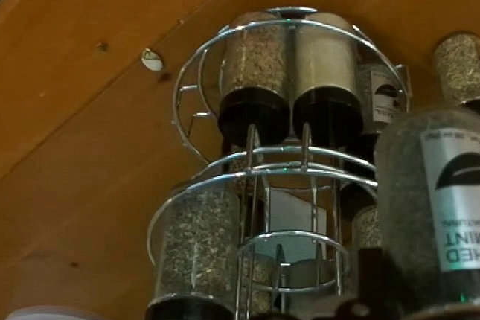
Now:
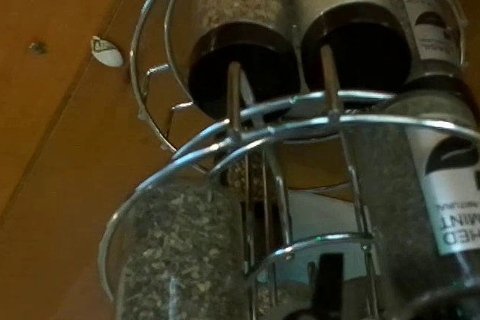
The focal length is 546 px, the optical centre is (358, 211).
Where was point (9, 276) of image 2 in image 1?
[10, 205]
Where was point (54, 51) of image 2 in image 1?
[113, 51]
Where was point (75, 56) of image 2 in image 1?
[128, 57]
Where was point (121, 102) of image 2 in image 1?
[150, 95]
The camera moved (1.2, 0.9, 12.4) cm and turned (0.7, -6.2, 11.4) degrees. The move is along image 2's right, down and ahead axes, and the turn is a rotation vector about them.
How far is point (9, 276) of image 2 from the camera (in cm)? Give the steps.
Match in image 1: (10, 205)
Lens distortion: small
With the camera's turn undone = (10, 205) rotated by (-0.7, 6.2, -11.4) degrees = (93, 271)
Shift in x = 93 - 9 = 84 px
Pixels from centre = 93 - 358 = -265 px
Depth = (focal length * move right - pixels from centre * move ahead) / shift = (546 * 1.2 - (-265) * 12.4) / 84 = (655.2 - (-3286)) / 84 = 3941.2 / 84 = 46.9 cm
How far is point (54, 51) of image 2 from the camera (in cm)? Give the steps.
Match in image 1: (113, 51)
Lens distortion: small
With the camera's turn undone = (113, 51) rotated by (-0.7, 6.2, -11.4) degrees = (157, 108)
Shift in x = 157 - 54 = 103 px
Pixels from centre = 157 - 358 = -201 px
Depth = (focal length * move right - pixels from centre * move ahead) / shift = (546 * 1.2 - (-201) * 12.4) / 103 = (655.2 - (-2492.4)) / 103 = 3147.6 / 103 = 30.6 cm
